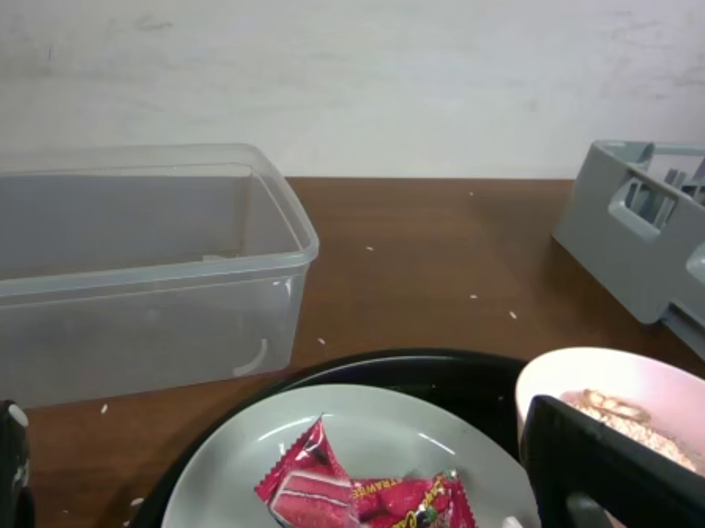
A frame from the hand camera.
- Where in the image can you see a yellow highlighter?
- No yellow highlighter in view
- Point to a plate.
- (x=246, y=449)
